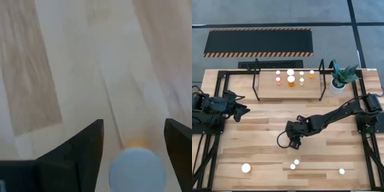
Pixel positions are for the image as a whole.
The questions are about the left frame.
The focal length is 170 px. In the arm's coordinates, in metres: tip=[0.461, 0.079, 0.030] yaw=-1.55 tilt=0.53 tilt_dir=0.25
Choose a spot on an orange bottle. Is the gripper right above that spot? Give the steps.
Orange bottle: at (136, 166)
Going straight down, the gripper lands at: (137, 126)
Gap right in the image ≈ 0.001 m
Gap up in the image ≈ -0.019 m
Image right, in the arm's axes = (cos(yaw), sin(yaw)) = (cos(-1.55), sin(-1.55)) = (0.021, -1.000)
Image up, in the arm's axes = (-sin(yaw), cos(yaw)) = (1.000, 0.021)
Move = gap right * image right + gap up * image up = 0.001 * (0.021, -1.000) + (-0.019) * (1.000, 0.021) = (-0.019, -0.001) m
Target = tip + move = (0.461, 0.079) + (-0.019, -0.001) = (0.442, 0.078) m
Length of the move = sqrt((-0.019)^2 + (-0.001)^2) = 0.019 m
Lined up (within 0.02 m)? 0.019 < 0.02, so yes
